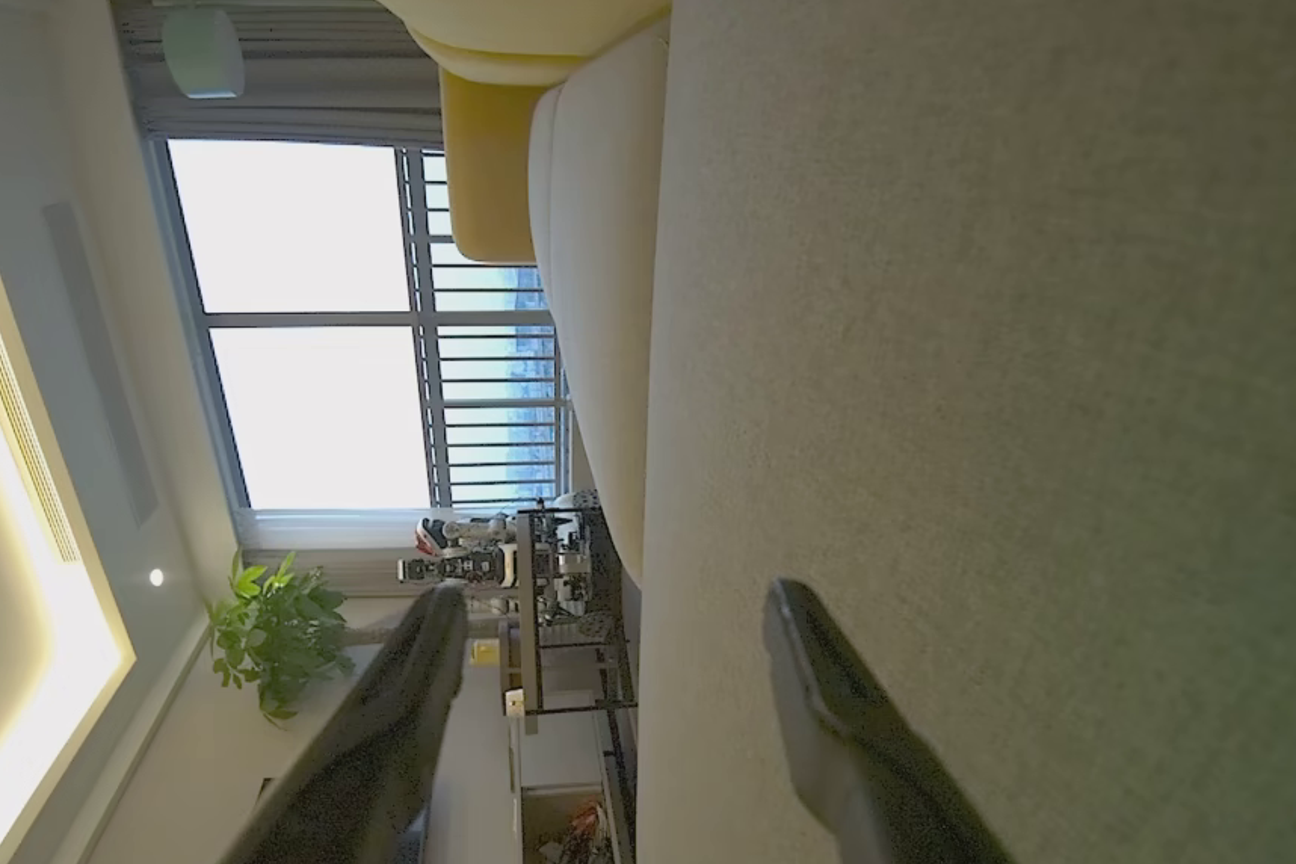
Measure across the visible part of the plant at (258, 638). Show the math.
Real span ≈ 67.9 cm
Edge pixels: (216, 672), (326, 586)
Span in the image = sqrt((326 - 216)^2 + (672 - 586)^2) = 140 px
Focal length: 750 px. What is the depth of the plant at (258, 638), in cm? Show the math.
Depth = focal length * real span / span in the image = 750 * 67.9 / 140 = 363.8 cm
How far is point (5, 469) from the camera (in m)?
2.75
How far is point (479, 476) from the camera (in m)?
4.57
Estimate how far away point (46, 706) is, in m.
2.94
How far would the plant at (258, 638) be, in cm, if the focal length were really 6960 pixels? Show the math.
Depth = focal length * real span / span in the image = 6960 * 67.9 / 140 = 3375.6 cm
